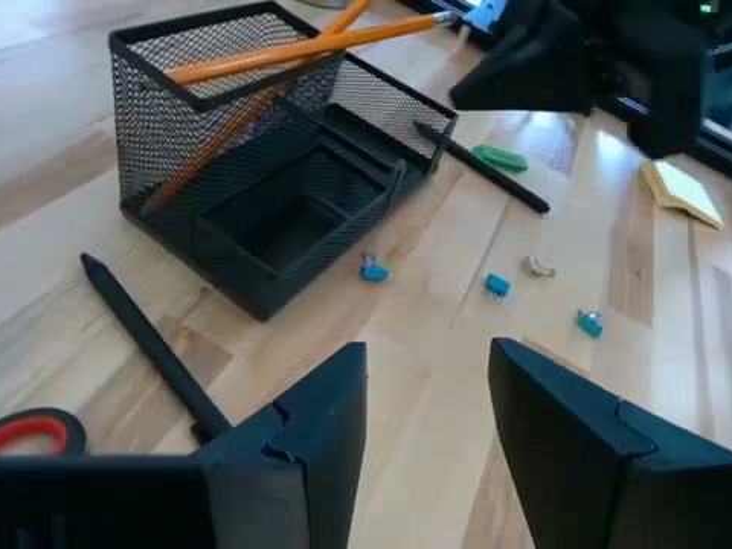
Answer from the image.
After a vertical flip (top swapped with bottom), which half of the image would the red-handled scissors at [49, 421] be in, left or right?
left
If the green eraser at [507, 160] and the orange pencil at [238, 121] were packed into a tray keeping their left-to-right order from the photo, which end would the green eraser at [507, 160] go in, left or right?
right
If you flipped this picture across its horizontal axis, on which side of the orange pencil at [238, 121] would the green eraser at [507, 160] be: right or left?
right
Suppose you list the objects from nearest to farthest relative to the camera. Is the orange pencil at [238, 121] listed earlier than the green eraser at [507, 160]?
yes
When rendering a z-buffer whose values increase with distance from the camera, which has the smaller value, the orange pencil at [238, 121] or the green eraser at [507, 160]?
the orange pencil
